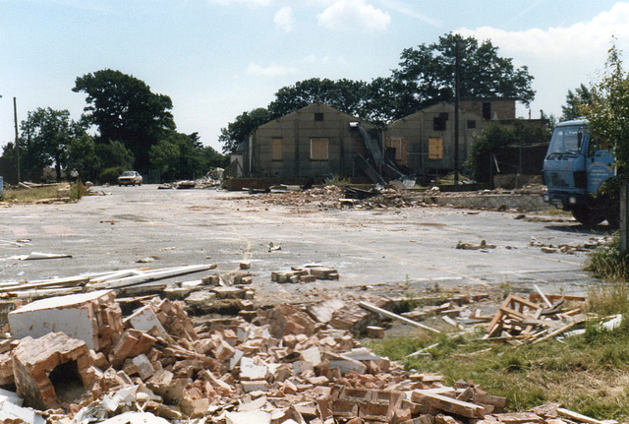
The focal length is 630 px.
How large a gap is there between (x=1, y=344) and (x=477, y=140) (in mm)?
38640

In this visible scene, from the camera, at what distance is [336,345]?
5.71 m

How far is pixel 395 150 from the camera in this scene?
54.6m

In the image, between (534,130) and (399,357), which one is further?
(534,130)

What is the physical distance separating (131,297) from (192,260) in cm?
421

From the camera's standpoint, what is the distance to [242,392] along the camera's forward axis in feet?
15.8

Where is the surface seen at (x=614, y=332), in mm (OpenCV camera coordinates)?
(2721, 1087, 5742)

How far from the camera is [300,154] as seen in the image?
174 ft

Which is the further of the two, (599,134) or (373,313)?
(599,134)

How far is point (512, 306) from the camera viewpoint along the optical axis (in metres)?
7.41

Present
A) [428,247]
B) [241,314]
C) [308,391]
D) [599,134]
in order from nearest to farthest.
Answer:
[308,391] < [241,314] < [599,134] < [428,247]

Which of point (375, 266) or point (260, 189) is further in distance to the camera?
point (260, 189)

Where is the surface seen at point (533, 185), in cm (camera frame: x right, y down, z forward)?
(1115, -135, 3231)

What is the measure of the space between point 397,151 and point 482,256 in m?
43.1

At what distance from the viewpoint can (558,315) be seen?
21.8 ft

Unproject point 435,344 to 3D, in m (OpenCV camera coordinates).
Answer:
(1.14, 1.25, 5.95)

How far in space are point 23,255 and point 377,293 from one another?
25.5ft

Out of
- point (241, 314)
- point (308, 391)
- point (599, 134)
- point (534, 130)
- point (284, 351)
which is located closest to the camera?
point (308, 391)

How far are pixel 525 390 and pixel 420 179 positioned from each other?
40.9 m

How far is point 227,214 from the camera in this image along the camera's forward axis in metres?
24.6

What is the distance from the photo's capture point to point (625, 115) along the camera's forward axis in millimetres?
9680

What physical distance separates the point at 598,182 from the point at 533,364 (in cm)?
1351

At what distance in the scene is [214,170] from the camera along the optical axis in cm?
7700
